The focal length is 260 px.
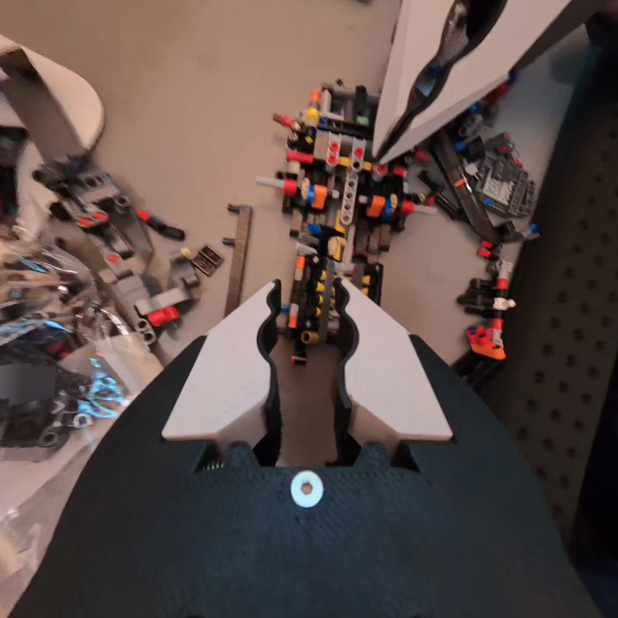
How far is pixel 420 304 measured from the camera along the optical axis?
8.03 inches

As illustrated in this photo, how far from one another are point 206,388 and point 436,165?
240 millimetres

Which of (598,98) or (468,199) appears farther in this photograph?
(598,98)

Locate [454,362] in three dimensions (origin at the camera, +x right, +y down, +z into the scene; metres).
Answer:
(0.115, 0.043, 0.206)

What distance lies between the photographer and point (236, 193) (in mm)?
186

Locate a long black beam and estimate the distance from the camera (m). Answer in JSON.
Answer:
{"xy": [239, 254], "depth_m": 0.177}

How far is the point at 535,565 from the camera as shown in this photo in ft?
0.14

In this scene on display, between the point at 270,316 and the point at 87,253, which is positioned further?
the point at 87,253

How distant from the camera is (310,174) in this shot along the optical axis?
6.91 inches

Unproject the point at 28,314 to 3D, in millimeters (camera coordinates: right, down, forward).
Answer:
(-149, 3, 137)

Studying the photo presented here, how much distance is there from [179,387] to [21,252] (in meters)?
0.15

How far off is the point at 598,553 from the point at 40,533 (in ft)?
1.36

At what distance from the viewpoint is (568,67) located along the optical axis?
0.783ft

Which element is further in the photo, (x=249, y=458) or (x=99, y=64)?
(x=99, y=64)

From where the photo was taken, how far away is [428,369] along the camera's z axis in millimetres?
80

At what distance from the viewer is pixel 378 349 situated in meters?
0.09

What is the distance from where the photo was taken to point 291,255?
19.0 cm

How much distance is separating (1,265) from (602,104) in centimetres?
44.8
